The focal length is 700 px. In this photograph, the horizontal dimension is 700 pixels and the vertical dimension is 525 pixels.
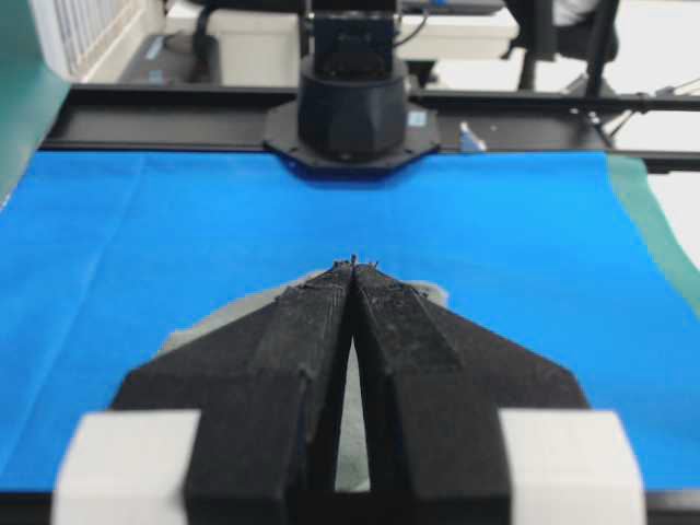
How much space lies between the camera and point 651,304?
58.7 centimetres

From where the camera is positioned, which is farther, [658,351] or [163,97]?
[163,97]

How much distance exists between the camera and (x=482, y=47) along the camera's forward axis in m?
1.30

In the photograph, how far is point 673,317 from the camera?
57.4 centimetres

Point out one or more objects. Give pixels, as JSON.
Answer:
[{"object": "towel", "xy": [218, 324]}]

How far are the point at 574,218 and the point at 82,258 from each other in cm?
47.4

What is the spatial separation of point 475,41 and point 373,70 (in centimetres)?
67.2

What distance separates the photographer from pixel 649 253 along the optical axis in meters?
0.65

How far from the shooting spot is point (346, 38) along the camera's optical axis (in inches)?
26.50

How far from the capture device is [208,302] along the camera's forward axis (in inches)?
22.58

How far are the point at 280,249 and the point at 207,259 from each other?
0.220 feet

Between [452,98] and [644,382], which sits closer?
[644,382]

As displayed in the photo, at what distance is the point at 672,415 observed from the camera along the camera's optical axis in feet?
1.56

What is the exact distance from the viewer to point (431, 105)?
2.906ft

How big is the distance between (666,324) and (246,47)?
953 millimetres

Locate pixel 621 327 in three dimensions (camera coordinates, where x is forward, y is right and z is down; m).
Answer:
(0.560, 0.229, 0.056)

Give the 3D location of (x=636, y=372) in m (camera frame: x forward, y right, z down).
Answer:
(0.513, 0.221, 0.085)
